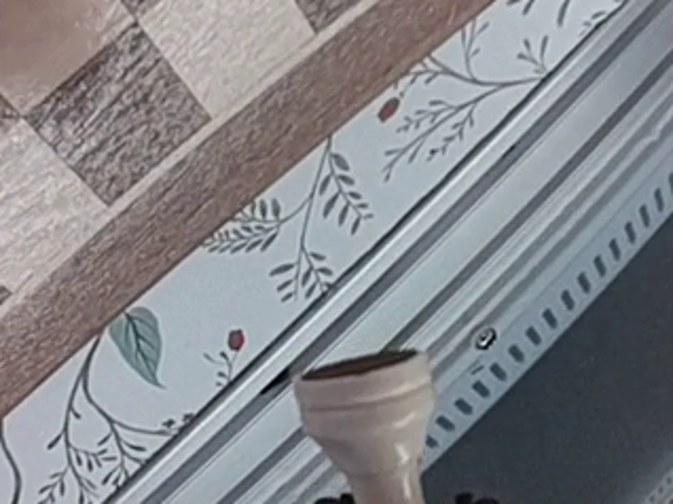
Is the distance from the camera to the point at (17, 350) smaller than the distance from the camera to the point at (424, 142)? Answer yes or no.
yes
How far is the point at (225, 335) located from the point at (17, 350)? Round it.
0.08 m
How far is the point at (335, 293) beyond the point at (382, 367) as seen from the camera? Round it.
0.16 m
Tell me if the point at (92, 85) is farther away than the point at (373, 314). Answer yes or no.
no
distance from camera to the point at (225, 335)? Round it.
0.23 m
